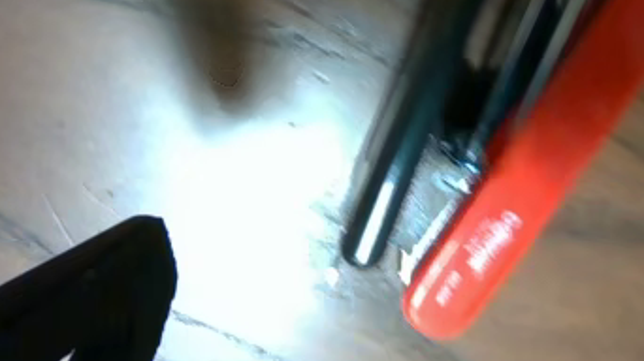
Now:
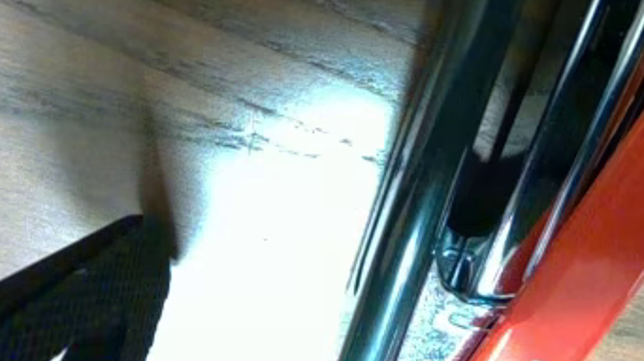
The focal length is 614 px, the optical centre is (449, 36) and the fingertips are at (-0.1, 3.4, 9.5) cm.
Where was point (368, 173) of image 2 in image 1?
[381, 73]
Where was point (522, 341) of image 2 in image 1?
[496, 195]
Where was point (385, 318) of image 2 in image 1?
[390, 179]
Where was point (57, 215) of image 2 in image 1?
[122, 93]
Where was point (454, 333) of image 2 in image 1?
[445, 191]
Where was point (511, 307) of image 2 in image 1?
[487, 172]
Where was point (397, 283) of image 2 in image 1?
[400, 153]
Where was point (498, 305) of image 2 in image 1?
[479, 169]
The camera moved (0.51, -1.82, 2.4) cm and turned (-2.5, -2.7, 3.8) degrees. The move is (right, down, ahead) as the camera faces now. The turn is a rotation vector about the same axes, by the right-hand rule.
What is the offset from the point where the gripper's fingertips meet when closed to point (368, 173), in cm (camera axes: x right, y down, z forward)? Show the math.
In image 1: (381, 73)
Lens distortion: small
With the camera's turn undone = (381, 73) rotated by (2.5, 2.7, -3.8) degrees = (412, 50)
Parallax in y = 50 - 173 = -123 px
Pixels from centre = 50 - 36 = 14 px
Depth = (focal length * move down - pixels from centre * move ahead) / parallax = (614 * (-1.82) - 14 * 2.4) / (-123) = (-1117.48 - 33.6) / (-123) = -1151.08 / (-123) = 9.4 cm
Right of the camera = (x - centre x) * depth / focal length = (368 - 449) * 9.4 / 614 = -1.2 cm
Down from the camera = (y - centre y) * depth / focal length = (173 - 36) * 9.4 / 614 = 2.1 cm
Offset = (right, down, depth) - fingertips = (-1.2, 2.1, 9.4) - (-0.1, 3.4, 9.5) = (-1.1, -1.3, -0.1) cm
Would the fingertips close on that exact spot? maybe
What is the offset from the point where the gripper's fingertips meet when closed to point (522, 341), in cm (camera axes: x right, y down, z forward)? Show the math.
In image 1: (496, 195)
Lens distortion: small
With the camera's turn undone = (496, 195) rotated by (2.5, 2.7, -3.8) degrees = (534, 163)
Parallax in y = 163 - 341 = -178 px
Pixels from centre = 163 - 36 = 127 px
Depth = (focal length * move down - pixels from centre * move ahead) / parallax = (614 * (-1.82) - 127 * 2.4) / (-178) = (-1117.48 - 304.8) / (-178) = -1422.28 / (-178) = 8.0 cm
Right of the camera = (x - centre x) * depth / focal length = (522 - 449) * 8.0 / 614 = 1.0 cm
Down from the camera = (y - centre y) * depth / focal length = (341 - 36) * 8.0 / 614 = 4.0 cm
Offset = (right, down, depth) - fingertips = (1.0, 4.0, 8.0) - (-0.1, 3.4, 9.5) = (1.1, 0.6, -1.5) cm
Would the fingertips close on that exact spot? yes
